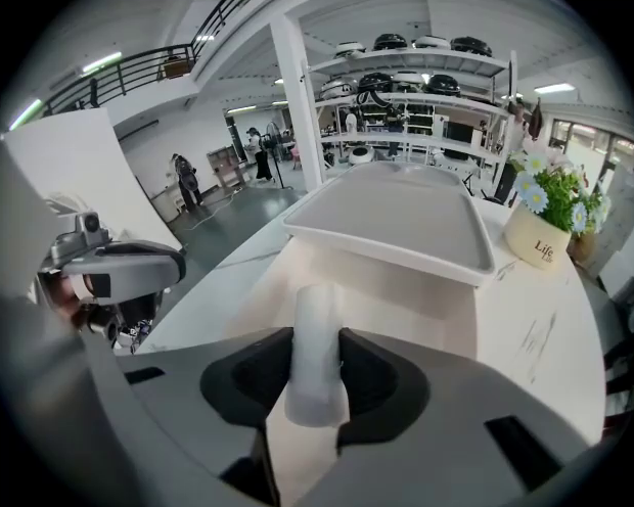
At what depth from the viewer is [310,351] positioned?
0.278ft

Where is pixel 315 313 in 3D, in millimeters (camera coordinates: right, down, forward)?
(-1, 38, 94)

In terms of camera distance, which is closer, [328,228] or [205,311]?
[328,228]

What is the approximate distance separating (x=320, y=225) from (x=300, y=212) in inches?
1.56

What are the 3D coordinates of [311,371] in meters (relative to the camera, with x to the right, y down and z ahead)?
(-0.003, 0.071, 0.080)

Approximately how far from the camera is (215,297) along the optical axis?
0.216 m

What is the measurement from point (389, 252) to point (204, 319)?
25.4cm

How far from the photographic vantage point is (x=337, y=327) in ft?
0.310

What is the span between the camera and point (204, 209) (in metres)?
3.075

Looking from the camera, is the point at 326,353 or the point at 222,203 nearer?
the point at 326,353

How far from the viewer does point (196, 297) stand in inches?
8.73

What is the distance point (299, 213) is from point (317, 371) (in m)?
0.146

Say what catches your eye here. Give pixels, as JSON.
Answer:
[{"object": "open box", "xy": [402, 290]}]

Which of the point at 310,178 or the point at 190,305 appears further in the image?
the point at 310,178

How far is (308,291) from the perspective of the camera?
0.101 m

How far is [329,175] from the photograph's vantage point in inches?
76.56

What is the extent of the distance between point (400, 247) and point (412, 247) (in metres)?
0.013

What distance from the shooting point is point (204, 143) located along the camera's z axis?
10.618ft
